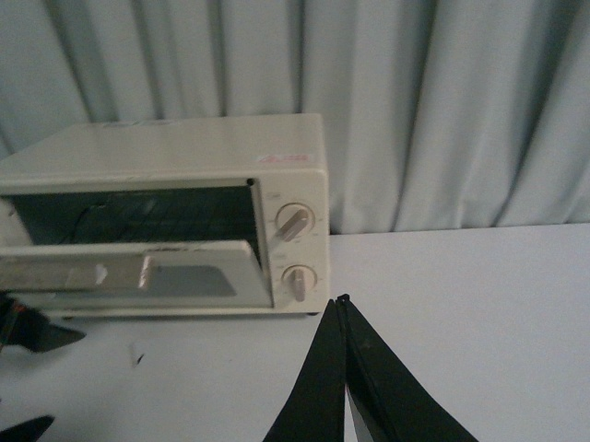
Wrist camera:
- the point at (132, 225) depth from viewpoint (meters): 0.520
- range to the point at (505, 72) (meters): 0.449
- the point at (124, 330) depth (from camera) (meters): 0.442
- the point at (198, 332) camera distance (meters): 0.436
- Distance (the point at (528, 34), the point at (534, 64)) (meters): 0.041
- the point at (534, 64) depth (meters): 0.453
